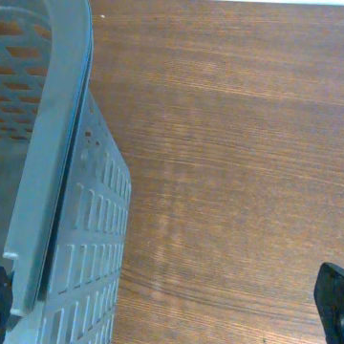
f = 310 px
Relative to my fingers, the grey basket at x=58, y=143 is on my left.
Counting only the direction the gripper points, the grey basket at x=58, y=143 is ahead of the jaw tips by 4.3 centimeters.
